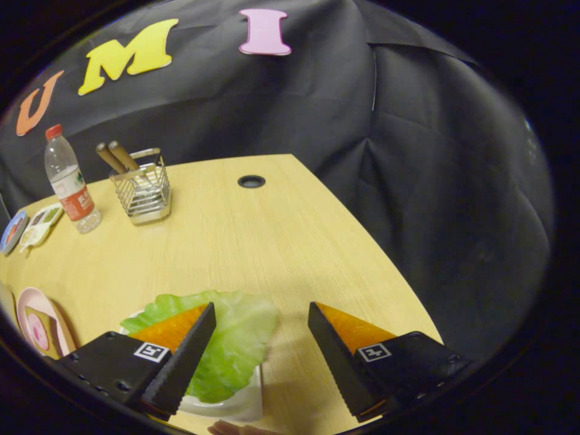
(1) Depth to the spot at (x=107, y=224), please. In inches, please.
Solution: 9.4 in, roughly.
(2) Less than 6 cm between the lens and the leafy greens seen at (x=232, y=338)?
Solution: No.
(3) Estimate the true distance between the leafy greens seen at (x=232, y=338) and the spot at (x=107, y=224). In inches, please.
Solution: Close to 12.8 in.
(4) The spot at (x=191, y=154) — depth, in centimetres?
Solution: Its depth is about 55.6 cm.
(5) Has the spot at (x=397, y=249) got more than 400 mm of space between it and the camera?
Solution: Yes.
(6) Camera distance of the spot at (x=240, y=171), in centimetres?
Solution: Somewhere near 43.9 cm.
